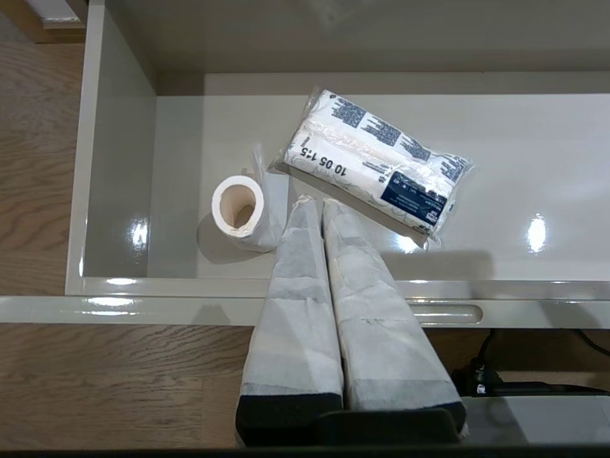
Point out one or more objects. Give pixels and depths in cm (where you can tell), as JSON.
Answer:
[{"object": "printed pack", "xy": [377, 166], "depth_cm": 46.4}, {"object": "paper roll", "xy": [239, 213]}]

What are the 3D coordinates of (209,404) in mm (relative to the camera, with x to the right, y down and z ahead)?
(-197, 359, 833)

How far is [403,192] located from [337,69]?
0.606 feet

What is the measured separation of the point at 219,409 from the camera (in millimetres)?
831

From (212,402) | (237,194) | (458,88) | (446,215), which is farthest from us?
(212,402)

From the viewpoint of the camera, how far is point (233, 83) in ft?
1.73

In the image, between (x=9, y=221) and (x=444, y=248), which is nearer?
(x=444, y=248)

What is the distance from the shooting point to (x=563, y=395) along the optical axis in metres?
0.61

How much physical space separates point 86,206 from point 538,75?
0.55 m

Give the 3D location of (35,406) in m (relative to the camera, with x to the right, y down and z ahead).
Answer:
(-0.559, 0.368, 0.818)

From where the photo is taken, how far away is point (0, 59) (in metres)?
0.96

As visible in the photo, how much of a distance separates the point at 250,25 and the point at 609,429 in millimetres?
719

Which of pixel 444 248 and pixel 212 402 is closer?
pixel 444 248

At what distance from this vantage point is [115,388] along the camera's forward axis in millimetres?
831

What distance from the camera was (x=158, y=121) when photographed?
515 millimetres

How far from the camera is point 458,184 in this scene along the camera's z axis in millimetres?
482

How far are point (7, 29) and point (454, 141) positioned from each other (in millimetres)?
1082

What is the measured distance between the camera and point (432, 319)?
0.29 meters
